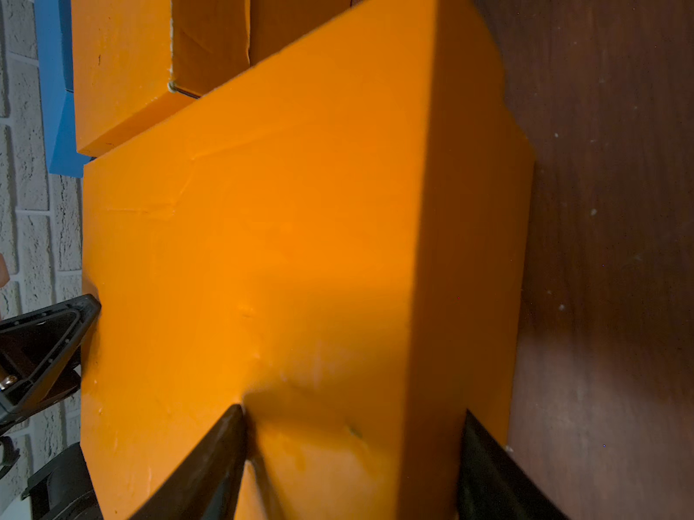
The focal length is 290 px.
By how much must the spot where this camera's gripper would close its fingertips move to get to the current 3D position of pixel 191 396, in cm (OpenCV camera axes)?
(-5.8, -0.4, 1.0)

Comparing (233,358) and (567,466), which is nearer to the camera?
(233,358)

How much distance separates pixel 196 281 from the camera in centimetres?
10.5

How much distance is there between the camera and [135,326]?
151 mm

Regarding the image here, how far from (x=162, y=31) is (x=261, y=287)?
0.128 m

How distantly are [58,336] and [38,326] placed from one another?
0.014 m

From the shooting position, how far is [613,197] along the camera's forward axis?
11.6 cm

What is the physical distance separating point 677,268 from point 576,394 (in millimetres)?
60

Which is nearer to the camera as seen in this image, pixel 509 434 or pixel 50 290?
pixel 509 434

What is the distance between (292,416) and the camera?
0.069 metres

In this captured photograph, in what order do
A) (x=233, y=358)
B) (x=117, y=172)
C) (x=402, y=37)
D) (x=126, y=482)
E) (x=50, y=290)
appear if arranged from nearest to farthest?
(x=402, y=37) < (x=233, y=358) < (x=126, y=482) < (x=117, y=172) < (x=50, y=290)

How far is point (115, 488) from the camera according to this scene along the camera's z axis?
0.178 m

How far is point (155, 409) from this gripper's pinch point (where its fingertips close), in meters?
0.095

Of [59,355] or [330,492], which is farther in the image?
[59,355]

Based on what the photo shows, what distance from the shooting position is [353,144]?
0.198 ft

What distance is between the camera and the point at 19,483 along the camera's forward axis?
0.545 m

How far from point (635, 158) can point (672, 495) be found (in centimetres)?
12.0

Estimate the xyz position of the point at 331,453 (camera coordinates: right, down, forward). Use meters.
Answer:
(-0.003, 0.038, 0.062)

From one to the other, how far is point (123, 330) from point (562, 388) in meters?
0.226

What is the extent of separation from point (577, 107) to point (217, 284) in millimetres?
157

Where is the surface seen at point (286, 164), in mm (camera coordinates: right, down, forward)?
(-15, -22, 73)

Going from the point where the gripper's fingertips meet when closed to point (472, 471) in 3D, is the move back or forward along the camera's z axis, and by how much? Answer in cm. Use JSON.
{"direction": "back", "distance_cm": 3.1}

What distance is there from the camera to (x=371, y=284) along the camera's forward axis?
0.187 ft

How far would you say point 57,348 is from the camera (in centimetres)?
22.1

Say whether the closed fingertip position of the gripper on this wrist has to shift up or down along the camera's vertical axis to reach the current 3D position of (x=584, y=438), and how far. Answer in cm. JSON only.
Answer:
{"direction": "down", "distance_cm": 2.2}

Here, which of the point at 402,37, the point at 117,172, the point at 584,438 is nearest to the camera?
the point at 402,37

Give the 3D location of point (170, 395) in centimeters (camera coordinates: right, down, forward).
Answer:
(-7.0, 5.0, 11.8)
